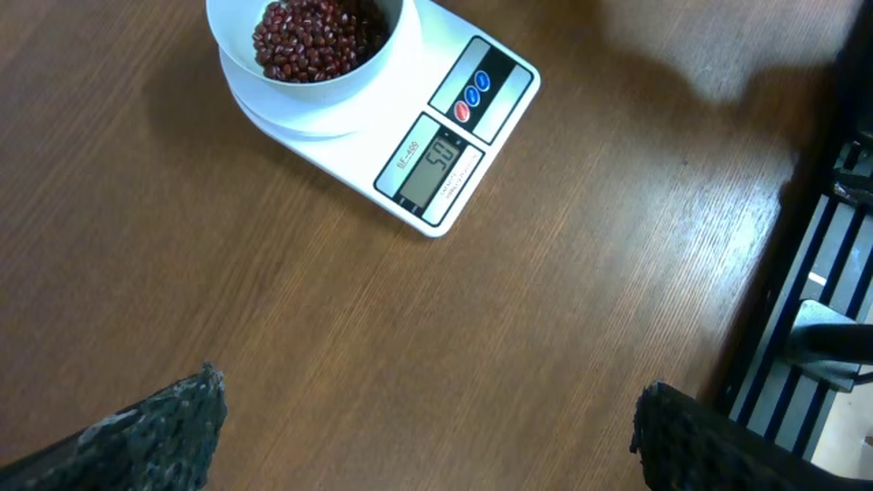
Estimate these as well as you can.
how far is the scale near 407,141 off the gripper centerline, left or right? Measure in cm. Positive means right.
-2.2
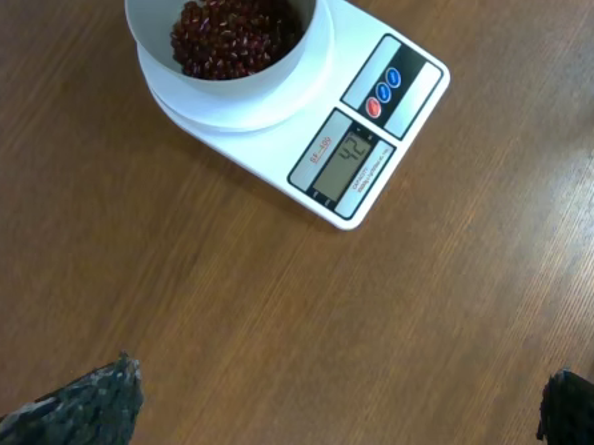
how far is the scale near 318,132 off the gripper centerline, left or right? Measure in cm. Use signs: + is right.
-2.2
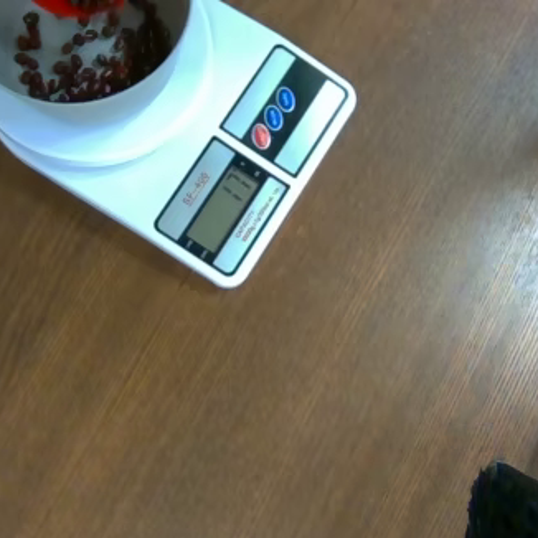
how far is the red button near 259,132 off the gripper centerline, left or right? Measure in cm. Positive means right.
1.8
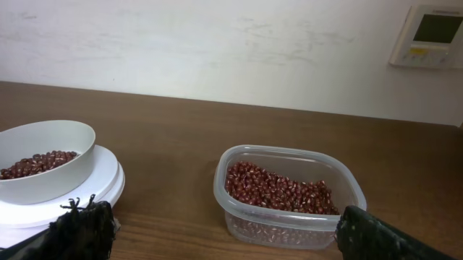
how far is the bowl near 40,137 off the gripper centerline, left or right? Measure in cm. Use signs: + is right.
-25.1
